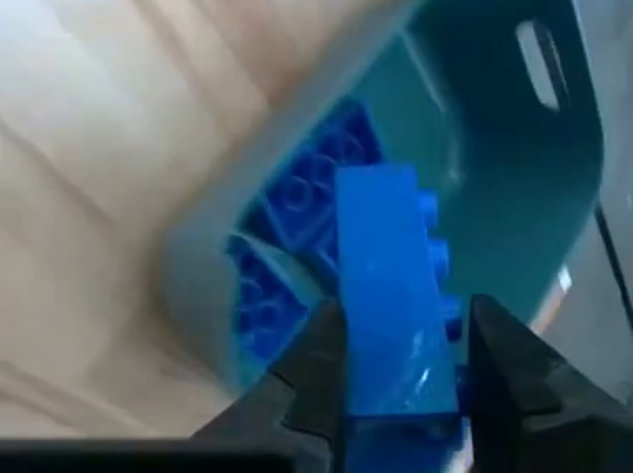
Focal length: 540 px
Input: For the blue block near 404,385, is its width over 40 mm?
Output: No.
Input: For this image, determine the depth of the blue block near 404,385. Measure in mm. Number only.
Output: 85
